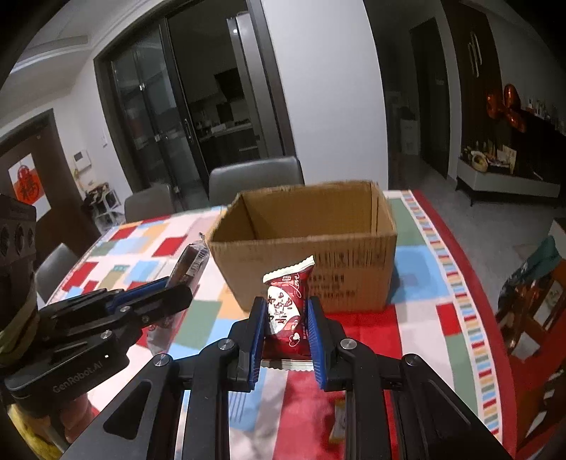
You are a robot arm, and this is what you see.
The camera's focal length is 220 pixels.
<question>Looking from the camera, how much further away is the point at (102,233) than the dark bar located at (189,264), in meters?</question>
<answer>1.58 m</answer>
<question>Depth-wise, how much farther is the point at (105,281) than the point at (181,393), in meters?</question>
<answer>0.46 m</answer>
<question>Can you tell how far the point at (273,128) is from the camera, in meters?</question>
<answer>1.33 m</answer>
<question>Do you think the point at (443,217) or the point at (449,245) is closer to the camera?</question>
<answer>The point at (449,245)</answer>
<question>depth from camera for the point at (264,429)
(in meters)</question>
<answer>0.20 m</answer>
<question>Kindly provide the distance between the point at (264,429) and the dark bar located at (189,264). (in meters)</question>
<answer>0.23 m</answer>
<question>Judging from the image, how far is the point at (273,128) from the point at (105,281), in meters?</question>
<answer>1.31 m</answer>
